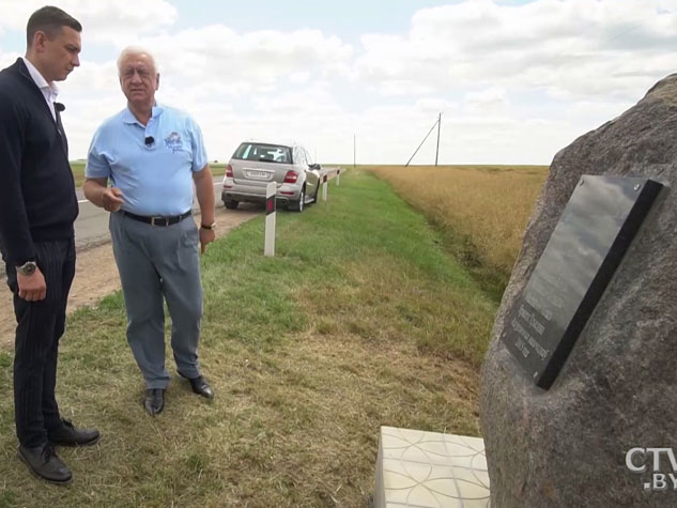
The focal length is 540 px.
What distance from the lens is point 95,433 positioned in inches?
101

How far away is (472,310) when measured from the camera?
533cm

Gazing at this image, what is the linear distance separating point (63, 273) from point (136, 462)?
0.91m

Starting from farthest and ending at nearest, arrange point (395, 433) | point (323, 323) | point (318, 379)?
1. point (323, 323)
2. point (318, 379)
3. point (395, 433)

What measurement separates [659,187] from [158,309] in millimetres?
2406

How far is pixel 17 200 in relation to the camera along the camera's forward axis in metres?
1.96

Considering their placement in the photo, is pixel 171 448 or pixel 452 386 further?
pixel 452 386

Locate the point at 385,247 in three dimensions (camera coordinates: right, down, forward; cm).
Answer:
(70, -9, 800)

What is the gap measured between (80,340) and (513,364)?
115 inches

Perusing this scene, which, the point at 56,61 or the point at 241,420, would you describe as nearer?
the point at 56,61

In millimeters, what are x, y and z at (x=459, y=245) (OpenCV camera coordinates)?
(2355, -166, 10516)

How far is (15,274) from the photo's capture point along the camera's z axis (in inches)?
82.3

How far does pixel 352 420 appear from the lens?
9.71 ft

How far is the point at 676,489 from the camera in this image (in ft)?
3.98

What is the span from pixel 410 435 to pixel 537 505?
1073 mm

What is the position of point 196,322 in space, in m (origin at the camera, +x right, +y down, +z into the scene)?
(-0.80, 0.39, 3.03)

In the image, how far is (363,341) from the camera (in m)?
4.11

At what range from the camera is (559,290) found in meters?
1.67

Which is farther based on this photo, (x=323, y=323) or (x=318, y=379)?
(x=323, y=323)

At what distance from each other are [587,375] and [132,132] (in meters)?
2.26

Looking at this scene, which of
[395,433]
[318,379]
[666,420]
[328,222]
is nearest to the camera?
[666,420]

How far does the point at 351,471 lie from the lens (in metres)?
2.56

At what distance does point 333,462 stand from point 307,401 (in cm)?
54
